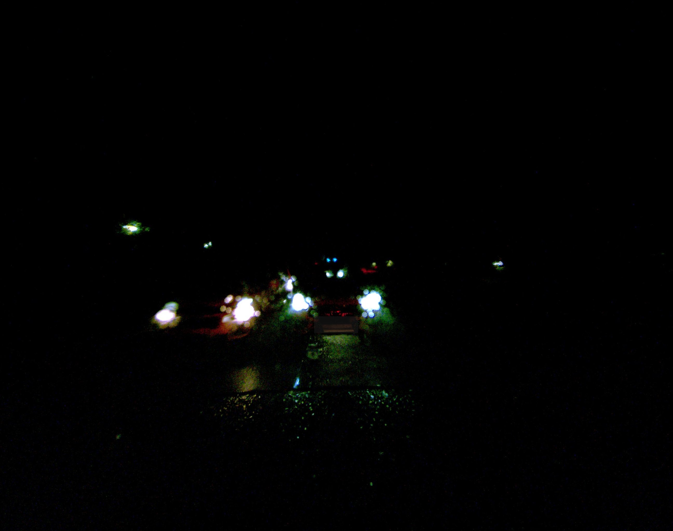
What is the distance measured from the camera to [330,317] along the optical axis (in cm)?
440

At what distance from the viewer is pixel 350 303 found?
4.59m

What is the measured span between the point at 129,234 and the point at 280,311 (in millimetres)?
65186

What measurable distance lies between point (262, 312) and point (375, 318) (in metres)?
2.41

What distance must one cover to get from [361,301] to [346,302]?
38cm

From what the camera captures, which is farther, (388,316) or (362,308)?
(388,316)

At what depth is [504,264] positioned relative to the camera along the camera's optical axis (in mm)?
75010

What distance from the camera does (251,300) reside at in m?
4.82

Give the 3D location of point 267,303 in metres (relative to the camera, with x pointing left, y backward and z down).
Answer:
(1.65, -5.50, 0.82)

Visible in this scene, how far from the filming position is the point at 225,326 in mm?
4229

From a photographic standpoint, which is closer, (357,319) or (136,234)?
(357,319)

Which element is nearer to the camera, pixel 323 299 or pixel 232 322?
pixel 232 322

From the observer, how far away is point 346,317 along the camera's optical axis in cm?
451

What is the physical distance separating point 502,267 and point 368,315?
88.0 meters

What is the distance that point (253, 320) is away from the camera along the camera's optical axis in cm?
455

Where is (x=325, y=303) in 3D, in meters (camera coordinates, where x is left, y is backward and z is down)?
(0.24, -4.58, 0.68)

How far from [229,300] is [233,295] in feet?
0.88

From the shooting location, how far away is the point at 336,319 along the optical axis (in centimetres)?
447

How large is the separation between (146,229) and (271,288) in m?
59.4

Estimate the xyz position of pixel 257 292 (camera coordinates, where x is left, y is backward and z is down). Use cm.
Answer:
(167, -490, 49)

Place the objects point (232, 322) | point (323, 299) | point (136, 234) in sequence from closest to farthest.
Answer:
point (232, 322) < point (323, 299) < point (136, 234)

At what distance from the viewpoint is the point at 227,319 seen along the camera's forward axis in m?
4.23

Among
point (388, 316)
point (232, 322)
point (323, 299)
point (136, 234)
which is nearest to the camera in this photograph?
point (232, 322)
